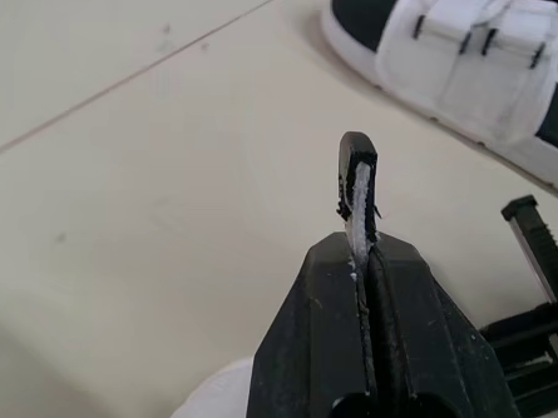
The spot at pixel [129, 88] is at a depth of 25 cm.
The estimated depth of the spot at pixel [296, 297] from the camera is 7 cm.
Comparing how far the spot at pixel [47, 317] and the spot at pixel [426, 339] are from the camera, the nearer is the spot at pixel [426, 339].
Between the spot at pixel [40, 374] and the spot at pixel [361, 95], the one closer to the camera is the spot at pixel [40, 374].
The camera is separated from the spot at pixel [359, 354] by 6 cm.
